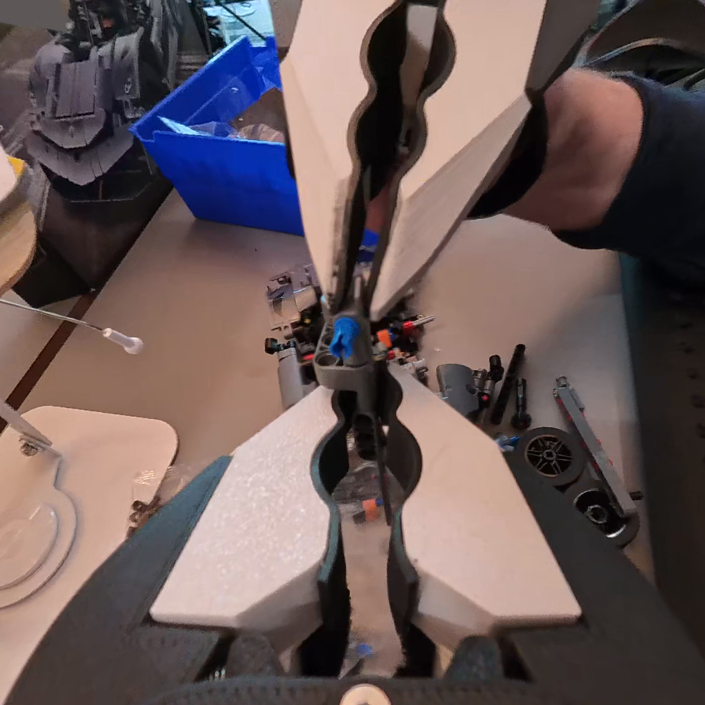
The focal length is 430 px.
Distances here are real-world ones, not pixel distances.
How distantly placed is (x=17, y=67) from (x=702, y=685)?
56.4 cm

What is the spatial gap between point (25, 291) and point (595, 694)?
0.57m

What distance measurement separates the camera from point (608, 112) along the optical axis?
22.6 centimetres

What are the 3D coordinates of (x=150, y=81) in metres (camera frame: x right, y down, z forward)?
(-0.231, -0.304, 0.562)

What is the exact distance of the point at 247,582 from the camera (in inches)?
2.51

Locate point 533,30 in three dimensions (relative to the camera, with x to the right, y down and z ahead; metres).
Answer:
(0.045, -0.077, 0.118)

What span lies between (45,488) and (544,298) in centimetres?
42.4

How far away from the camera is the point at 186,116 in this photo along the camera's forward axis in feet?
1.70

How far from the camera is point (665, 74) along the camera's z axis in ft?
1.40

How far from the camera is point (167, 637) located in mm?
56

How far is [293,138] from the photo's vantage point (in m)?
0.11

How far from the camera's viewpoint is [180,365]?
0.39m

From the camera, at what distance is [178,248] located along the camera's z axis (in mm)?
510

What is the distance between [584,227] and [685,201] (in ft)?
0.17

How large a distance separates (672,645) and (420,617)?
3.6 cm

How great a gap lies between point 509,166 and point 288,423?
124 millimetres

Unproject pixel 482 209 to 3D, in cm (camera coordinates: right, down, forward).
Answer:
(5.4, -5.6, 18.6)

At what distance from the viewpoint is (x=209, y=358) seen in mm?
394
